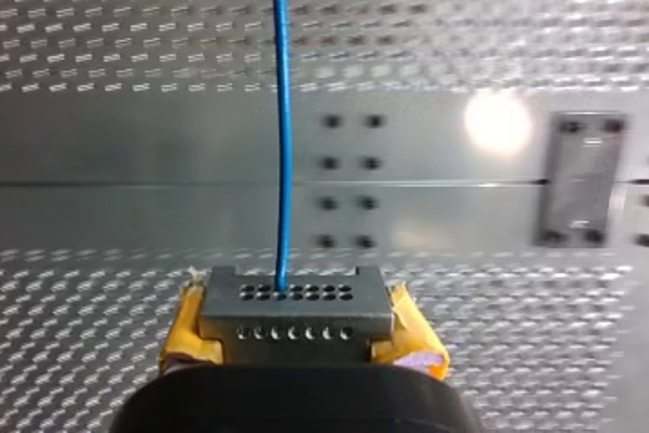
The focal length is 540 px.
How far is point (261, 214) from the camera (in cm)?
41.4
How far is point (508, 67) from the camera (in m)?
0.384
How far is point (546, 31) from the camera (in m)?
0.378
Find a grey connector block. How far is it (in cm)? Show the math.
Location: (316, 323)
Edges: (202, 315), (392, 315)
Size in pixels = 392 - 202 = 190 px
Physical size ≈ 4.1 cm
Depth = focal length · physical size / size in pixels = 540 · 4.1 / 190 = 11.7 cm
